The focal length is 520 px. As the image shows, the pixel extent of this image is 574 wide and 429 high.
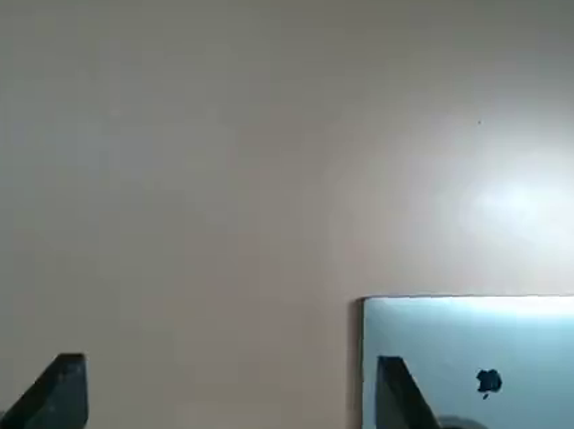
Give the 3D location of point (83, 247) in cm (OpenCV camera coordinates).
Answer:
(-24.7, 4.0, 61.9)

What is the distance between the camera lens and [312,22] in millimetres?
621

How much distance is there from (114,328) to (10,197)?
8.01 inches

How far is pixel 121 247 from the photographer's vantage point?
2.040 feet

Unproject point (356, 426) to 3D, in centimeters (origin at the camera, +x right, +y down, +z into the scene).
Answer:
(8.4, 26.0, 64.7)

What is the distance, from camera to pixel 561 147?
0.644 m

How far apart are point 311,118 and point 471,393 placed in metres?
0.387

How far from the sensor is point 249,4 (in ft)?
2.021

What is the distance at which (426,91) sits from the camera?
2.075 ft

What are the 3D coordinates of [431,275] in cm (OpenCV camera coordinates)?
(17.5, 7.4, 64.3)

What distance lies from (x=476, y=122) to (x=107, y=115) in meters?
0.448

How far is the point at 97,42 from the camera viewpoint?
1.996 ft

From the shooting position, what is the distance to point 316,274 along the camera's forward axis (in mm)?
636

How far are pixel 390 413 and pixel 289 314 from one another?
0.517m

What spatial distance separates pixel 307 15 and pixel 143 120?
23.5cm

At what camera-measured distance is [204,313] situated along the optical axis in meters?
0.631

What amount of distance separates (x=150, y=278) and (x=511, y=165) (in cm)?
46.1

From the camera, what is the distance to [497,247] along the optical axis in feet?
2.119
